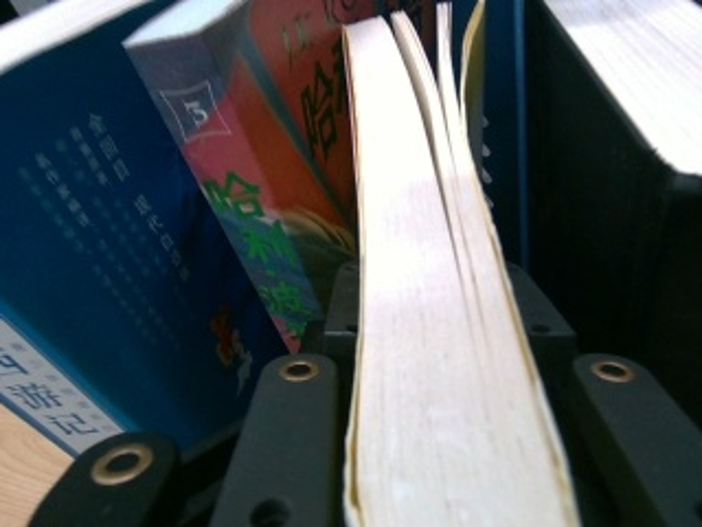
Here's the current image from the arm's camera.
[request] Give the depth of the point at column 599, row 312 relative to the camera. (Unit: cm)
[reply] 9.6 cm.
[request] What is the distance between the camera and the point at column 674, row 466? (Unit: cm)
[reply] 5.1 cm.
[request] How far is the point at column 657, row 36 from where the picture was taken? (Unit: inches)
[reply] 4.5 in.
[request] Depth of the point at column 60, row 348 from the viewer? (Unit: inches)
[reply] 4.4 in.
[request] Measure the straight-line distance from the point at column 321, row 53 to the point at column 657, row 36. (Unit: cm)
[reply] 8.5 cm.
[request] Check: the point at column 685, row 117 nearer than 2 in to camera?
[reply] No.
